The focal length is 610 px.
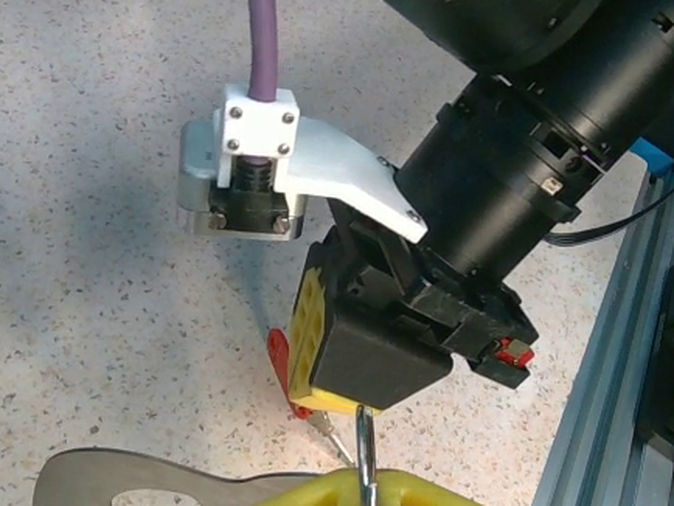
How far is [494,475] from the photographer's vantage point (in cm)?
30.5

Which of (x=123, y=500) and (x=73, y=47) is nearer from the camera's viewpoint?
(x=123, y=500)

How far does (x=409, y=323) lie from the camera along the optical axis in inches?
8.71

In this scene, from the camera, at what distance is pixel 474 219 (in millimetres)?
199

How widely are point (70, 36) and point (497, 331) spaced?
1.209ft

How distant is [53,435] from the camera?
24.9 cm

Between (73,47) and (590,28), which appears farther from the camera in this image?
(73,47)

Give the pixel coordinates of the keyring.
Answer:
(367, 458)

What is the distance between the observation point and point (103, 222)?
329mm

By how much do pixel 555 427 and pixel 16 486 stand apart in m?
0.273

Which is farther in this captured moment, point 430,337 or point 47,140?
point 47,140

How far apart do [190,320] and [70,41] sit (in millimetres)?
234

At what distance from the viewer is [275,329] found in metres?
0.307

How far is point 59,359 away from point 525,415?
0.805 feet

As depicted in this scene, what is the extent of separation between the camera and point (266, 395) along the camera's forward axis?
29.4cm

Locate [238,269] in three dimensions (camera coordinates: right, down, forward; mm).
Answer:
(-55, 9, 339)

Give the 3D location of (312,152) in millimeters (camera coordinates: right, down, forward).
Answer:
(-7, -30, 188)

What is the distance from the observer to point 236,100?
16.2cm
